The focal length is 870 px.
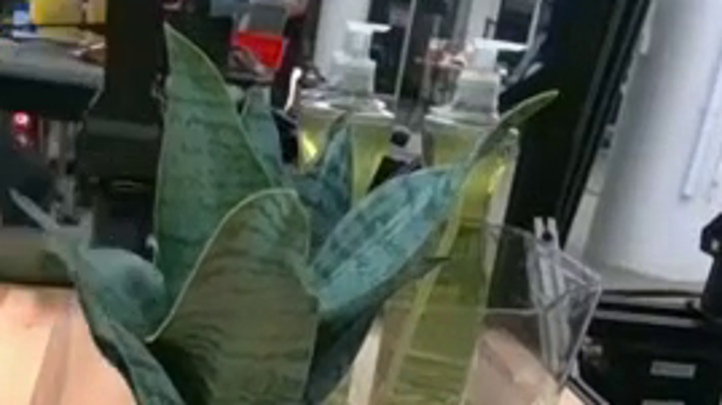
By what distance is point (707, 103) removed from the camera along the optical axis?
3.565 metres

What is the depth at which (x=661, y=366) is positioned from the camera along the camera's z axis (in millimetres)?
763

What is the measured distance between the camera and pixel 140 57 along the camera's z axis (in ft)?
2.242

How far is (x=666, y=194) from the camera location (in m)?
3.666

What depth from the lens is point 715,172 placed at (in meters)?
3.587

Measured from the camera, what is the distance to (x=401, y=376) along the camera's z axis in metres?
0.532

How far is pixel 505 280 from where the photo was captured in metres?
0.627

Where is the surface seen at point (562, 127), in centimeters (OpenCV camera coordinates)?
(16.9, -6.2, 78.9)

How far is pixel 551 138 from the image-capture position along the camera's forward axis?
0.790 m

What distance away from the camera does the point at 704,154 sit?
11.798 feet
